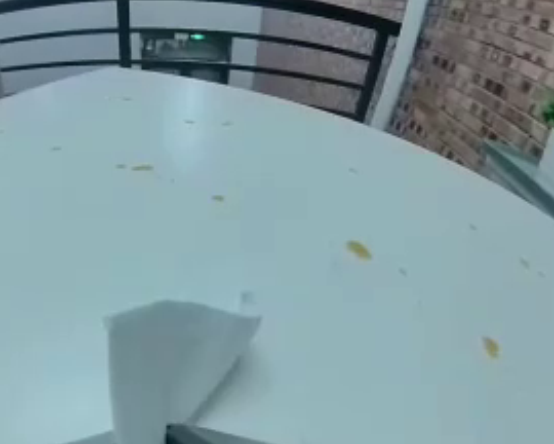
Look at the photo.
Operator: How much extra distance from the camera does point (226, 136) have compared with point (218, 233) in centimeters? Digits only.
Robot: 12.2
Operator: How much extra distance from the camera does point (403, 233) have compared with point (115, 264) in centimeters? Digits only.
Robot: 9.3
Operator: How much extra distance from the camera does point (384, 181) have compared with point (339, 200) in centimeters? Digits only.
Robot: 5.0
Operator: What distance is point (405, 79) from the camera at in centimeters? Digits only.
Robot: 168.7
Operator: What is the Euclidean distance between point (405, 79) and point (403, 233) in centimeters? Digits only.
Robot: 175.4
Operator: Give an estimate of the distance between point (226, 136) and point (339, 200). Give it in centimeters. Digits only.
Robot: 12.9
